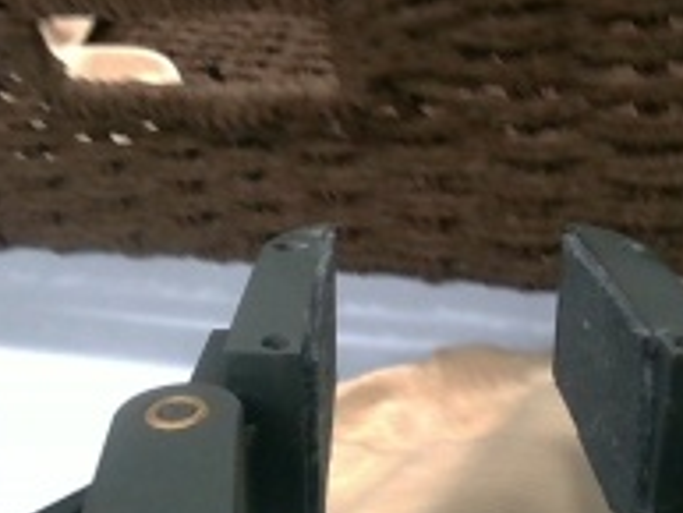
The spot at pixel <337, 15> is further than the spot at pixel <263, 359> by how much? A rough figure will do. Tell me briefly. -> 9 centimeters behind.
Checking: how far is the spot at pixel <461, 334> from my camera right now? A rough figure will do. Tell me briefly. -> Depth: 20 centimeters.
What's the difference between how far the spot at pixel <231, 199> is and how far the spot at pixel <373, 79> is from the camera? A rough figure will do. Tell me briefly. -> My estimate is 5 centimeters.
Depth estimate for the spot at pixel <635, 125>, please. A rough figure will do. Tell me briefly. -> The depth is 16 centimeters.
